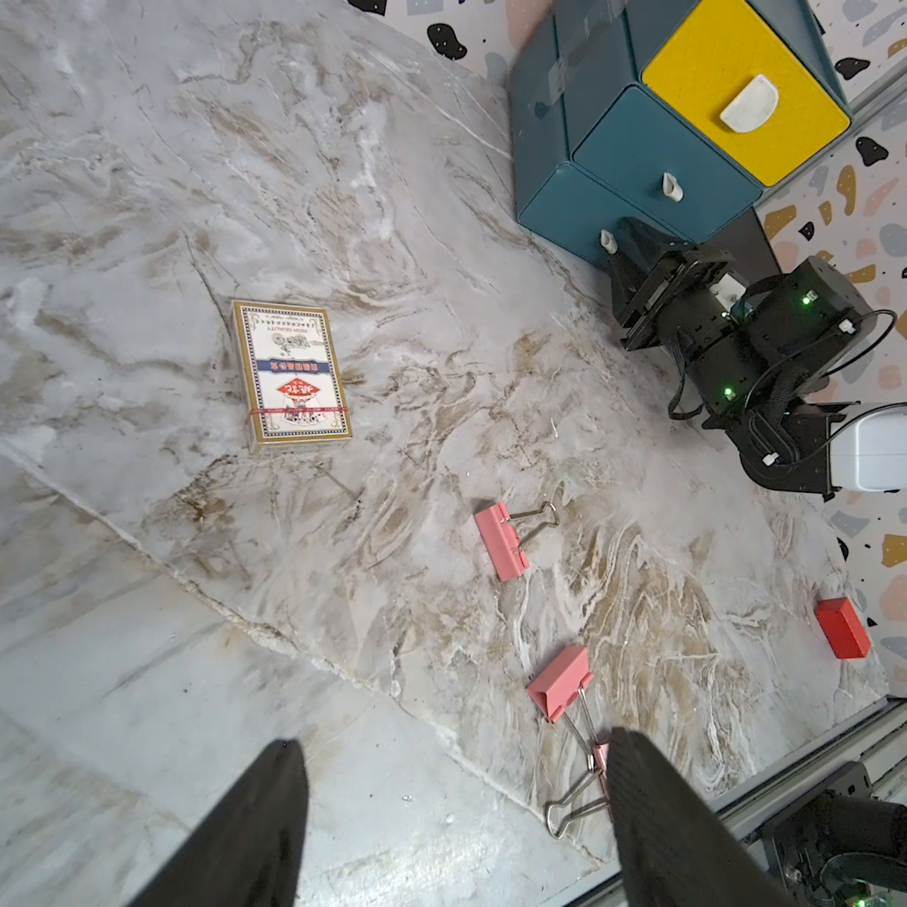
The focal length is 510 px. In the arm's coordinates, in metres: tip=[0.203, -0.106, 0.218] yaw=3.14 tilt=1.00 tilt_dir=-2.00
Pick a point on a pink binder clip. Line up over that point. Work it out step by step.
Pink binder clip: at (500, 537)
Spot straight below the gripper: (235, 727)
Error right in the image ≈ 0.155 m
Error up in the image ≈ 0.111 m
Image right, in the arm's axes = (cos(yaw), sin(yaw)) = (cos(3.14), sin(3.14)) = (-1.000, 0.002)
Image up, in the arm's axes = (-sin(yaw), cos(yaw)) = (-0.002, -1.000)
Move = error right * image right + error up * image up = 0.155 * (-1.000, 0.002) + 0.111 * (-0.002, -1.000) = (-0.155, -0.111) m
Goal = tip + move = (0.203, -0.106) + (-0.155, -0.111) = (0.048, -0.217) m
Length of the move = sqrt((-0.155)^2 + (-0.111)^2) = 0.191 m
Lined up before moving (within 0.02 m)? 0.191 >= 0.02, so no
